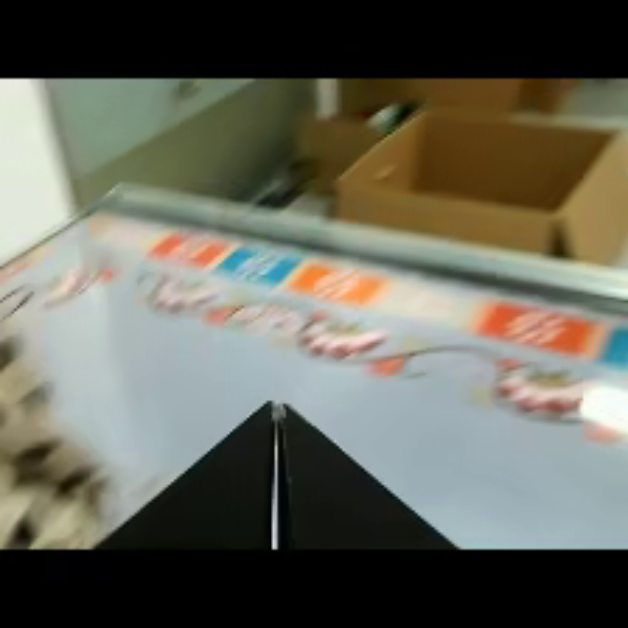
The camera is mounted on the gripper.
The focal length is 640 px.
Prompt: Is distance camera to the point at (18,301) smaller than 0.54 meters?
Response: No.

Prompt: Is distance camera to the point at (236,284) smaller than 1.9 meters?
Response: Yes.

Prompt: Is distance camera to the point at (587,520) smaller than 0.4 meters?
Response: No.

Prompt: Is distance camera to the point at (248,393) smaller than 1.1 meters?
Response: Yes.

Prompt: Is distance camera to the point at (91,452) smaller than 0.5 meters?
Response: No.

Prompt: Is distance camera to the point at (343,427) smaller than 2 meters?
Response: Yes.

